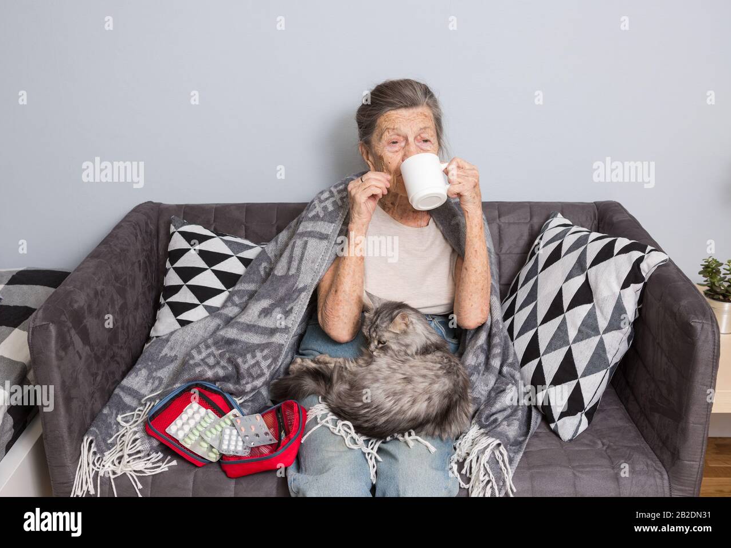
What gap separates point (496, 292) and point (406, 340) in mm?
405

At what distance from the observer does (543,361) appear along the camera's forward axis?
175 cm

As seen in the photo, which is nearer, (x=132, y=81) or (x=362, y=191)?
(x=362, y=191)

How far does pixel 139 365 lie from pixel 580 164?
1.71 metres

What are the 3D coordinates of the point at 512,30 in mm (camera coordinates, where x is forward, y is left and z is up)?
(2160, -522, 867)

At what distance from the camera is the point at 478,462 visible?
154 centimetres

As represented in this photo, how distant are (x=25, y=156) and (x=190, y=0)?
0.87 meters

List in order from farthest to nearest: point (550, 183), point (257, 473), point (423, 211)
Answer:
point (550, 183) > point (423, 211) > point (257, 473)

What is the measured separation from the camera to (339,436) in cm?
156

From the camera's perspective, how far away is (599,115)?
2.24m

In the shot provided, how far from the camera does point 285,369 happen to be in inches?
74.6

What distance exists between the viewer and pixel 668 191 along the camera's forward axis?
232 cm

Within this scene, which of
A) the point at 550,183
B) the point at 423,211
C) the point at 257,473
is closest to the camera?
the point at 257,473

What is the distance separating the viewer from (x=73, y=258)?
248 cm

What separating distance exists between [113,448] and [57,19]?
1556mm

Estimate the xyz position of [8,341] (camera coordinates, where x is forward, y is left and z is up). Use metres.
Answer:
(1.86, 1.09, -0.21)

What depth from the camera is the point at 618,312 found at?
1.66 meters

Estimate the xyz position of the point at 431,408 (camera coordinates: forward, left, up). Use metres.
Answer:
(1.54, -0.17, -0.34)

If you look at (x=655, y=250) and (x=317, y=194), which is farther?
(x=317, y=194)

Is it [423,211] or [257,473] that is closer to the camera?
[257,473]

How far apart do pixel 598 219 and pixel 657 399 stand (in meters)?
0.82

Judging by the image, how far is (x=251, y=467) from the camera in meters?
1.52

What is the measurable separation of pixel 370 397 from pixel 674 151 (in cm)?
156
